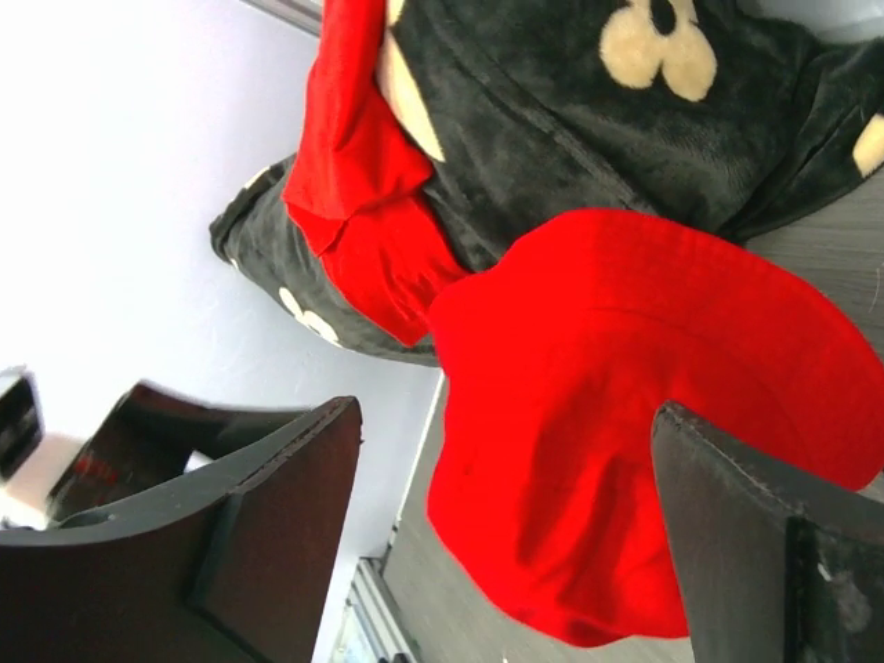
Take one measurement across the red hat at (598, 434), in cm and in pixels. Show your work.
Actual span ~ 19.2 cm
Opposite edges: (454, 555), (789, 274)
Span in pixels = sqrt((789 - 454)**2 + (555 - 274)**2) = 437 px
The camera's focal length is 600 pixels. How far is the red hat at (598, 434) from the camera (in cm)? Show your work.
Distance from the camera = focal length * actual span / span in pixels = 600 * 19.2 / 437 = 26.4 cm
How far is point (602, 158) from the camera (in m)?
0.388
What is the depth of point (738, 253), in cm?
27.3
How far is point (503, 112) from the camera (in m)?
0.366
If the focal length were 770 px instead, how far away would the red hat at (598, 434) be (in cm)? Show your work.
Distance from the camera = focal length * actual span / span in pixels = 770 * 19.2 / 437 = 33.8 cm
